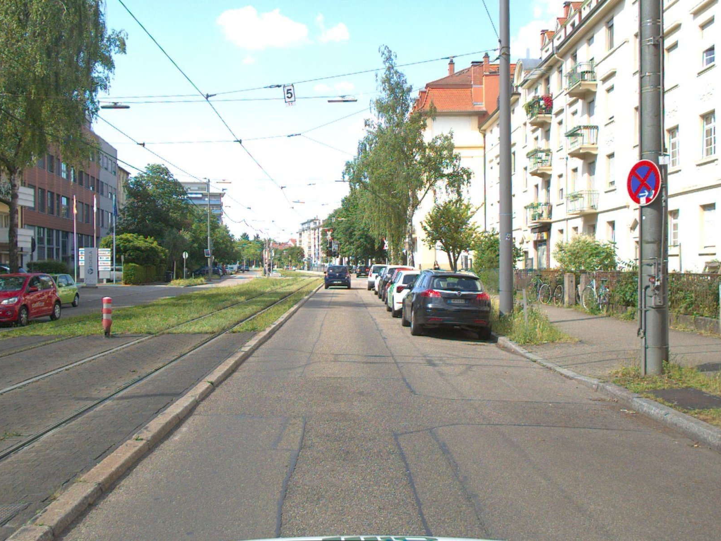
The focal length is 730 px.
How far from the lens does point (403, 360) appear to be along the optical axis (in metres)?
11.9

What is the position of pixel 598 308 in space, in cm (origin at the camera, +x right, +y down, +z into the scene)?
(675, 103, 2082)

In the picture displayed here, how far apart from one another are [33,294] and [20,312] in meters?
0.92

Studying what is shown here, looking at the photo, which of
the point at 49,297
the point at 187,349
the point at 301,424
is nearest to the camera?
the point at 301,424

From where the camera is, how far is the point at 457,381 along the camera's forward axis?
10095 mm

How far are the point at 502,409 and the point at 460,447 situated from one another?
5.87ft

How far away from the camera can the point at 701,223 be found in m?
27.7

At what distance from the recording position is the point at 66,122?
3250 cm

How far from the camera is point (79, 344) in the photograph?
546 inches

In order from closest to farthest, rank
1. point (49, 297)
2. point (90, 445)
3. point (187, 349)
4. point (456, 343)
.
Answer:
point (90, 445)
point (187, 349)
point (456, 343)
point (49, 297)

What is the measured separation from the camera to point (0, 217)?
167ft

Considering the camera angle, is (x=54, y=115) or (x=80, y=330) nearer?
(x=80, y=330)

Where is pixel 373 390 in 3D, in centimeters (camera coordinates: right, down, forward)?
(16, 145, 922)

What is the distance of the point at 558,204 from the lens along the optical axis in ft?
151

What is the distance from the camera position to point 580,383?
10.4 metres

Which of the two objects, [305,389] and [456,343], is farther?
[456,343]

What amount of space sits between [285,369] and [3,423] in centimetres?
444

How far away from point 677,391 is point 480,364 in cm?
353

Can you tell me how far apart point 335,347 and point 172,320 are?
6.61 metres

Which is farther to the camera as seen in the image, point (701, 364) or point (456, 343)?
point (456, 343)

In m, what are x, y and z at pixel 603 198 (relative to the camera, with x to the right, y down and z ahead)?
(12.60, -3.59, 38.19)

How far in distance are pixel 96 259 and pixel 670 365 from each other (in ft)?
162

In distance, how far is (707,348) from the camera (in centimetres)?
1261
